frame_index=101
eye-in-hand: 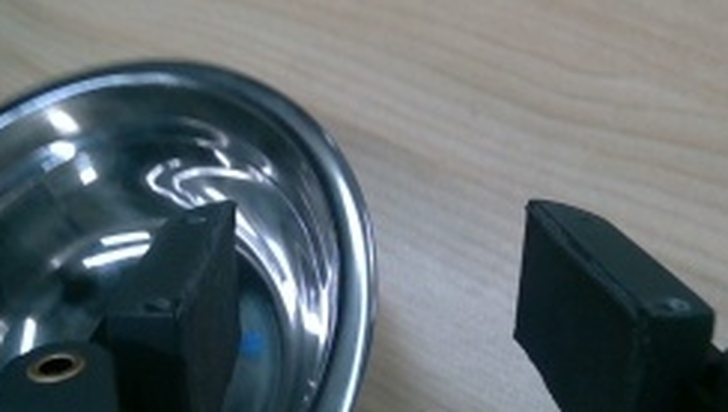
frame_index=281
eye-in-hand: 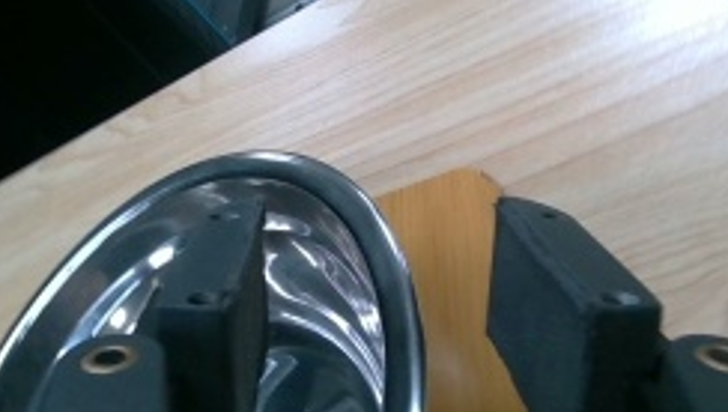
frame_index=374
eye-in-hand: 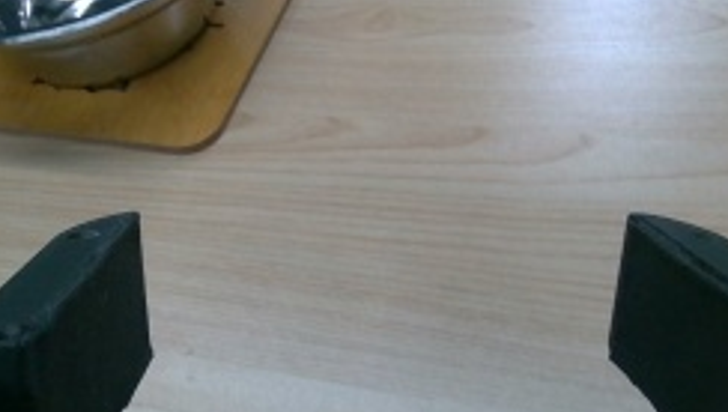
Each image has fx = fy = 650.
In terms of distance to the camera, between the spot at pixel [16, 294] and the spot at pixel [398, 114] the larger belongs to the spot at pixel [398, 114].
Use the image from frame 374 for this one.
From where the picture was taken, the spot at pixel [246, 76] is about 24.7 centimetres away.
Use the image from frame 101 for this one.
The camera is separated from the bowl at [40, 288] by 17.7 centimetres.
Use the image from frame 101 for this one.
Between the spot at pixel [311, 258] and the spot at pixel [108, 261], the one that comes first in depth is the spot at pixel [311, 258].
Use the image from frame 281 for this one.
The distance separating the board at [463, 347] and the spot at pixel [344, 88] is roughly 11.8 centimetres.
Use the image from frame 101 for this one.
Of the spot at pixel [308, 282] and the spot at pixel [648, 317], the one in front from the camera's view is the spot at pixel [648, 317].
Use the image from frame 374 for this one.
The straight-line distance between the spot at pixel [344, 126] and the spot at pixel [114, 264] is 15.2 centimetres.
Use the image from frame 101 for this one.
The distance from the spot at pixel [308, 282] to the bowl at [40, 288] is 8.1 centimetres.
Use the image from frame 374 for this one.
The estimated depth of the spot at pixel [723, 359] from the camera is 7.6 centimetres.
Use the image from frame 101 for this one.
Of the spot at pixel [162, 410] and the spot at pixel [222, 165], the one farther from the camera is the spot at pixel [222, 165].
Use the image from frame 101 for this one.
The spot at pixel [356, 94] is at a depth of 20.8 centimetres.
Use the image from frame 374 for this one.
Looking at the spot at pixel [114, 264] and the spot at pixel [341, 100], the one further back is the spot at pixel [341, 100].
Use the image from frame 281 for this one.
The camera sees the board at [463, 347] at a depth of 15.0 centimetres.
